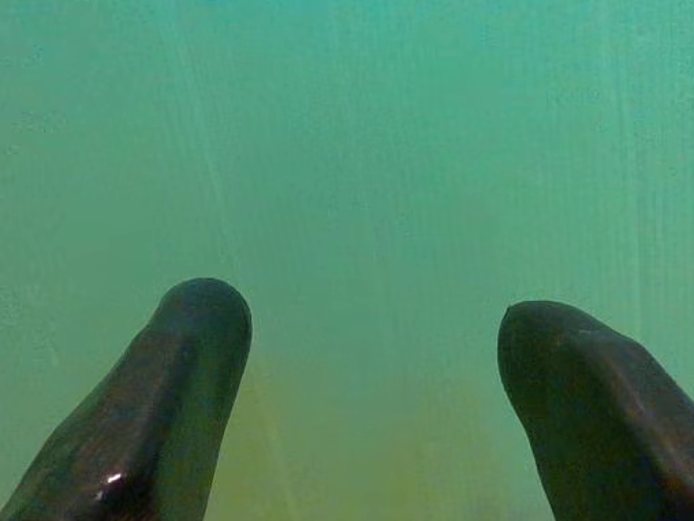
Relative to the camera, the surface at (685, 263) sits at a depth of 185 mm.
The depth of the surface at (323, 435) minus the depth of the surface at (418, 84) comes out to 26 mm.
In camera coordinates, the surface at (439, 290) has a depth of 180 mm.
Measured from the camera, the farther of the surface at (381, 350) and the surface at (135, 348) is the surface at (381, 350).
